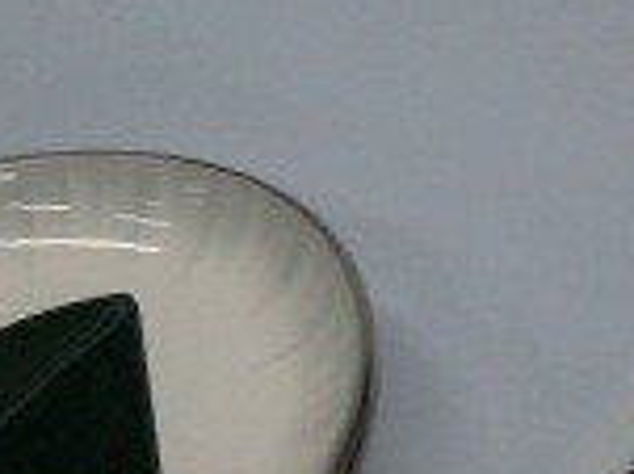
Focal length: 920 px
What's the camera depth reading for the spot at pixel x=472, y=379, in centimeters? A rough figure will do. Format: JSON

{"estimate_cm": 25}

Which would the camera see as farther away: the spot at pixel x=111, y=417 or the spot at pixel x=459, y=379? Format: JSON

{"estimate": "spot at pixel x=459, y=379"}

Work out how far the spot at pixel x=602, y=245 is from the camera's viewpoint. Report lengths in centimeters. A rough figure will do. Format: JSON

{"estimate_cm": 29}

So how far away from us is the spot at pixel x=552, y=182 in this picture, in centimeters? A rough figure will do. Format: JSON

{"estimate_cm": 32}

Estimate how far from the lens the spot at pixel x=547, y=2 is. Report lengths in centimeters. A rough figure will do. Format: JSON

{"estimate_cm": 44}

